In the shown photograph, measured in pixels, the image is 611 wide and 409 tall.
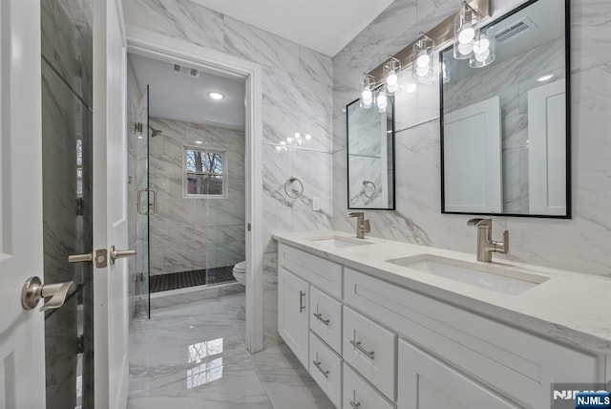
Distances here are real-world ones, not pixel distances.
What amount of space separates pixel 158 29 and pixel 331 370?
7.20 ft

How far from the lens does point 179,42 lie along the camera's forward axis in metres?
1.57

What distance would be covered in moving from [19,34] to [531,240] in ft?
5.31

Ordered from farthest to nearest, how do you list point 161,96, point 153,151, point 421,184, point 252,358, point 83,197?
1. point 153,151
2. point 161,96
3. point 252,358
4. point 421,184
5. point 83,197

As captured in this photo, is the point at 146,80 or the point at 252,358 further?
the point at 146,80

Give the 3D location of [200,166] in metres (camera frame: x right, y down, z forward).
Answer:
(-1.56, -0.56, 3.66)

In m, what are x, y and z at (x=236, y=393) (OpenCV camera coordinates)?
(-0.41, 1.10, 1.43)

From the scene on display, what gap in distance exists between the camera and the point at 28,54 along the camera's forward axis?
47 cm

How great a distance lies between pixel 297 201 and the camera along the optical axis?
6.57 ft

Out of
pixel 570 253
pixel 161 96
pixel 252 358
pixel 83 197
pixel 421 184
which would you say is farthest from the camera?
pixel 161 96

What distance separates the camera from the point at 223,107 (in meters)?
3.12

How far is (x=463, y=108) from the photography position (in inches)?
48.7

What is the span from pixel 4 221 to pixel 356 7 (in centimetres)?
203

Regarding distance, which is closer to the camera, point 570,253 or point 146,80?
point 570,253

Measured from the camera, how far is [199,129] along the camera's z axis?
371 cm

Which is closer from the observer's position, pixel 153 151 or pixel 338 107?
pixel 338 107

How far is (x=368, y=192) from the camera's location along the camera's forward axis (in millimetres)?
1814

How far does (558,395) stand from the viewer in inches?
20.2

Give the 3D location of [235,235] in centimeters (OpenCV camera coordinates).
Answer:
(-101, 45, 353)

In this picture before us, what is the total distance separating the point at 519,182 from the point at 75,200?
6.20 ft

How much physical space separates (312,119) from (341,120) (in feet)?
0.80

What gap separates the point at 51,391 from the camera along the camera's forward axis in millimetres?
830

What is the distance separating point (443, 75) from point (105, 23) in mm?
1498
